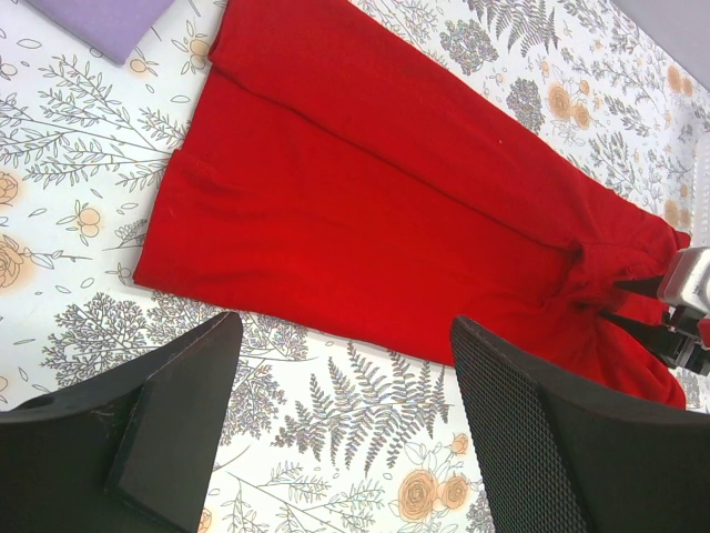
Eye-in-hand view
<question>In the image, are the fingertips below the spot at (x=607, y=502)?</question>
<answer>no</answer>
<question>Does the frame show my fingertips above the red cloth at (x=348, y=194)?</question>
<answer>no</answer>
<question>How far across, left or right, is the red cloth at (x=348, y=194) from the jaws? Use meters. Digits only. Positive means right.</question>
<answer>+0.002</answer>
